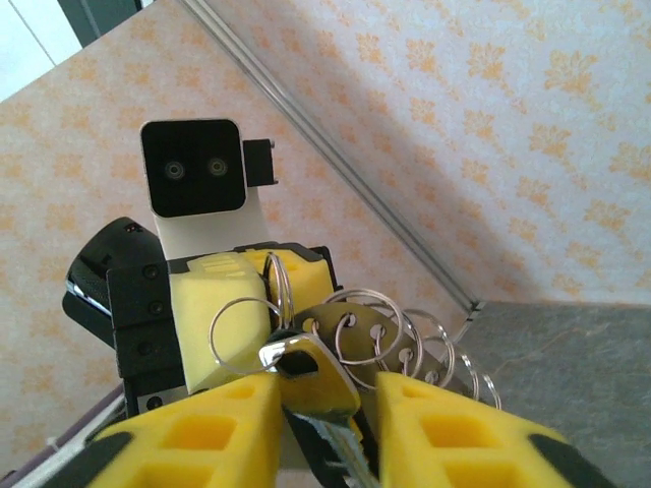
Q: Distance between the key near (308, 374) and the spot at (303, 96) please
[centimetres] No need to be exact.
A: It's about 79 centimetres.
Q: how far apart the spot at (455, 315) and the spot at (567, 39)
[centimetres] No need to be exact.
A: About 66 centimetres apart.
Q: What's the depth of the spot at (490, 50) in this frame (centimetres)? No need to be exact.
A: The camera is 45 centimetres from the spot at (490, 50).
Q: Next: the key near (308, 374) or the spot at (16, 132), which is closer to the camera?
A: It's the key near (308, 374).
